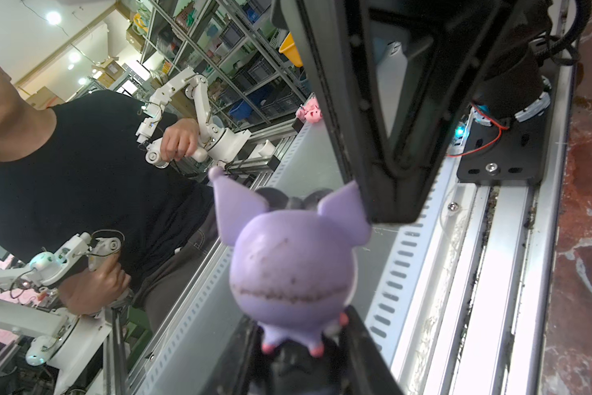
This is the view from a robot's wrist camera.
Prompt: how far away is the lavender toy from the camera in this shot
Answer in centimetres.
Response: 6.7cm

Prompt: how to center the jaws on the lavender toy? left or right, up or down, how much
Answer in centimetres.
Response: right 0.0cm; up 3.5cm

